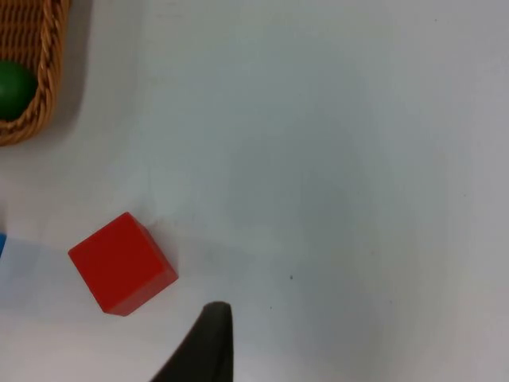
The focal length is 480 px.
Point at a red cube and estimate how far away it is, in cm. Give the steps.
Location: (121, 263)
Edge pixels: (98, 230), (146, 301)
Span in pixels = √((146 - 98)² + (301 - 230)²) = 86 px
Actual span ≈ 6.2 cm
Distance = focal length · actual span / span in pixels = 480 · 6.2 / 86 = 34.6 cm
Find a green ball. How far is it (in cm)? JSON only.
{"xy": [13, 87], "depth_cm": 35.9}
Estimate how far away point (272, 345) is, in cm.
35.2
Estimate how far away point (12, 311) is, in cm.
36.5
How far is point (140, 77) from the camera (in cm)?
42.0
